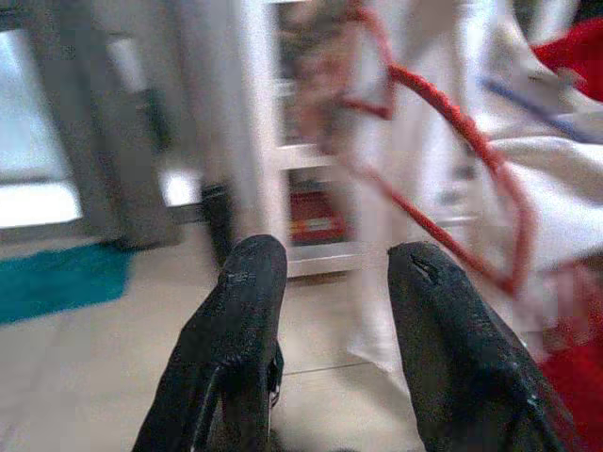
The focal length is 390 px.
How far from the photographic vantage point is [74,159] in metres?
1.03

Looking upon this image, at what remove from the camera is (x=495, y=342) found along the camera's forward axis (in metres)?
0.06

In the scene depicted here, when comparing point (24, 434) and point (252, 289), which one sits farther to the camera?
point (24, 434)

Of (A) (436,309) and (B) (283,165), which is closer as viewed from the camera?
(A) (436,309)

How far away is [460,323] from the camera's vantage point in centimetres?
6.5

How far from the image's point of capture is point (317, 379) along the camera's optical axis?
91.9 centimetres

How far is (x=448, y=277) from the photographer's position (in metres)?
0.07

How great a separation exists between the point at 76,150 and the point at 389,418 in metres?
1.02

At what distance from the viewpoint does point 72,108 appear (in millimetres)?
961

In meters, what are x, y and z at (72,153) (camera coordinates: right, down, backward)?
(-0.620, -0.191, -1.019)

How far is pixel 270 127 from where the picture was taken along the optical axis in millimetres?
888

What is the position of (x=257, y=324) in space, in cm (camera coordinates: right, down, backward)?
(-0.8, 1.7, -6.5)

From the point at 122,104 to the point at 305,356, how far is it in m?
0.80

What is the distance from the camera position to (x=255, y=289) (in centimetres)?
7.2

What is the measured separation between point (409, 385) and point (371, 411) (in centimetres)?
86.9

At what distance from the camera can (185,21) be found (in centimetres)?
106.6

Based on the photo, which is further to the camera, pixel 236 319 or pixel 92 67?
pixel 92 67

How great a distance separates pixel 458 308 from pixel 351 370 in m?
0.93

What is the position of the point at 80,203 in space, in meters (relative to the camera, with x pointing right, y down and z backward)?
(-0.648, -0.060, -1.105)

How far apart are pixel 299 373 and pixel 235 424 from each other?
929 millimetres

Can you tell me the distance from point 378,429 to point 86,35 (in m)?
1.12
